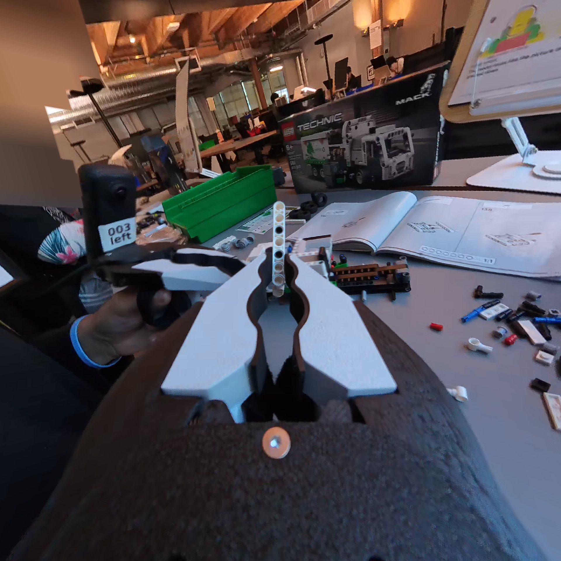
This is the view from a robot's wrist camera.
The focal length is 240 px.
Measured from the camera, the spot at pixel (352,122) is 0.502 metres away.
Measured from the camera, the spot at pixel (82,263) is 0.914 metres away.
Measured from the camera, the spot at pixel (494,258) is 0.275 metres away.
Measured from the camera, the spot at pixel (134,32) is 4.642 metres away.
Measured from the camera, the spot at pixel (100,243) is 0.238 metres away.
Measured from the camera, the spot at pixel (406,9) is 4.992 metres away.
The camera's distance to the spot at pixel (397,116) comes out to 0.448 metres.
